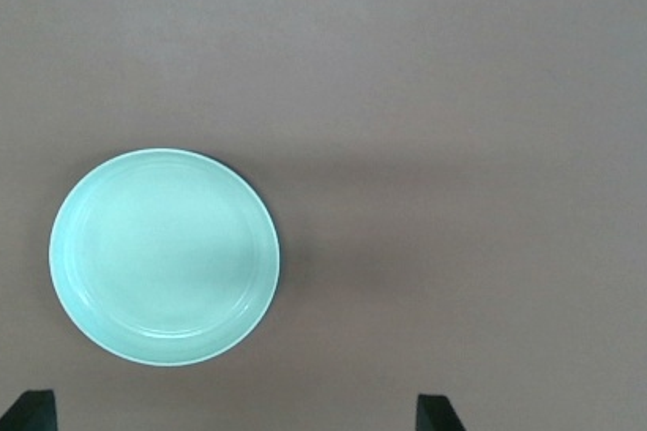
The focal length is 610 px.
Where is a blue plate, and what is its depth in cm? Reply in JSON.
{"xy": [164, 243], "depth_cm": 54.7}
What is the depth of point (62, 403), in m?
0.578
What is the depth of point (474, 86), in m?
0.532
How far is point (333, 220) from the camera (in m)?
0.553
